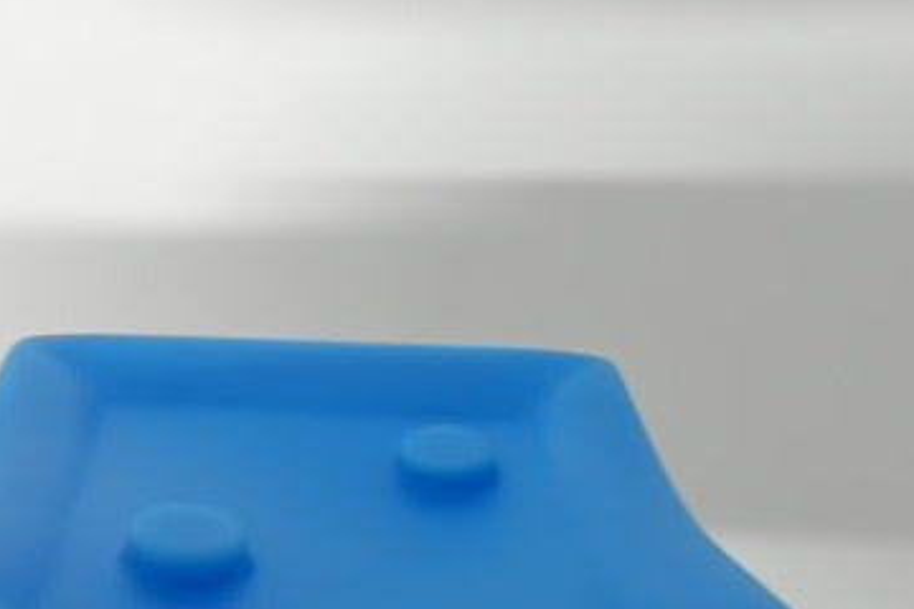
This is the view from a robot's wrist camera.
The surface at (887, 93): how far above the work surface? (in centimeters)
It's 0.0 centimeters up.

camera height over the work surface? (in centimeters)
It's 18.7 centimeters up.

